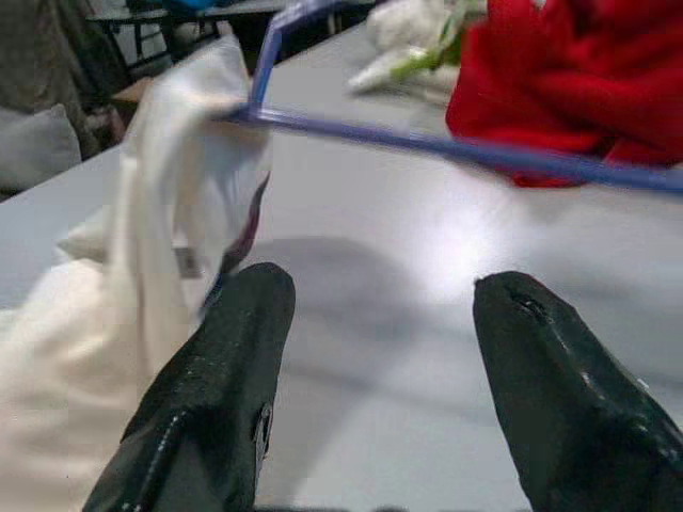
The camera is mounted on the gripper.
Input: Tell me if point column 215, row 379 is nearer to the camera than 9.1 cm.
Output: Yes.
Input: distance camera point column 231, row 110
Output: 15.9 cm.
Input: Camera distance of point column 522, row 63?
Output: 34.0 cm.
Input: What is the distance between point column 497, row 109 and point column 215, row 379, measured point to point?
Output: 36.4 cm.
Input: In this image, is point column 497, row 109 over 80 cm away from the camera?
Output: No.
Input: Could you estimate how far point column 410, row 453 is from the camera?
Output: 19.7 cm.
